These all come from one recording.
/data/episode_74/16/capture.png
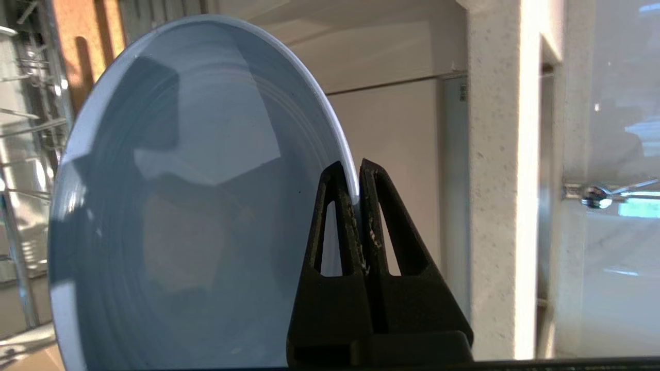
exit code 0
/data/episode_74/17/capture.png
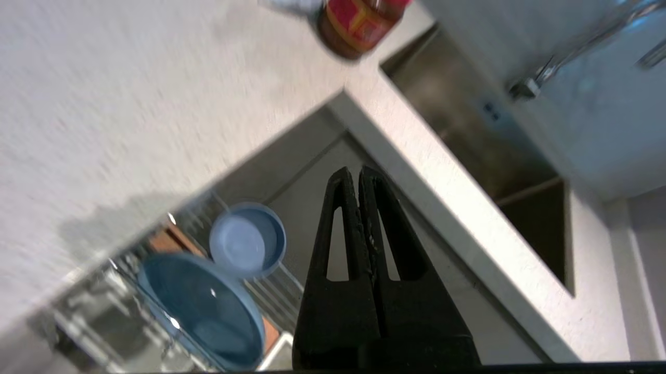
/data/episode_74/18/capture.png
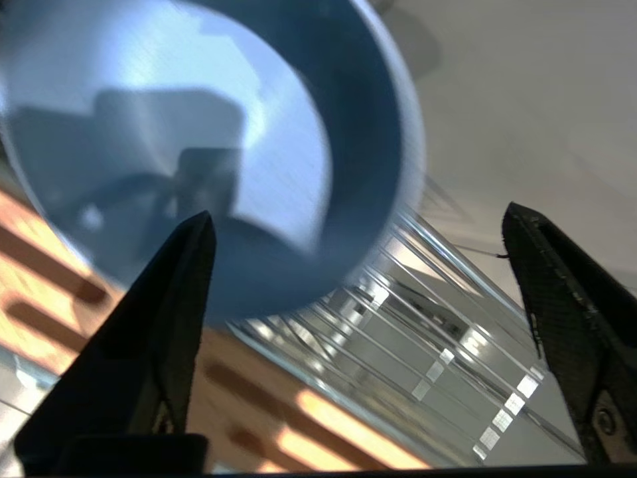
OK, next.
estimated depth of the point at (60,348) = 6.1 inches
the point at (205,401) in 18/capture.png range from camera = 6.5 inches
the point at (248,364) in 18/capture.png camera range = 6.6 inches
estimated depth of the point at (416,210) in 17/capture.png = 19.2 inches
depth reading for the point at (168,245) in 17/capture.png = 19.8 inches
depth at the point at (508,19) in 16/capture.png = 9.8 inches
